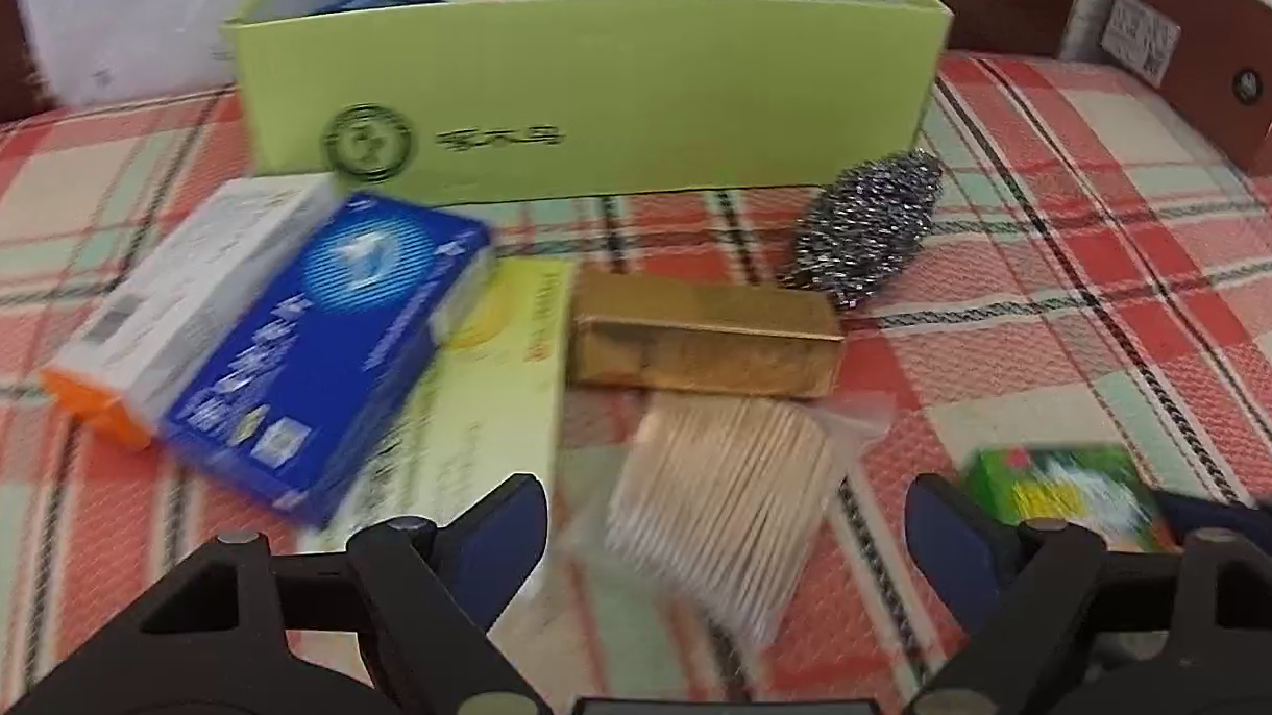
the gold box located at (639, 328) measured length = 8.2 cm
measured depth of the light-green box located at (523, 98) = 27.0 cm
the gold box located at (639, 328) width = 3.4 cm
the gold box located at (639, 328) distance from lens = 22.8 cm
real distance the light-green box located at (523, 98) to the blue box located at (297, 394) = 13.8 cm
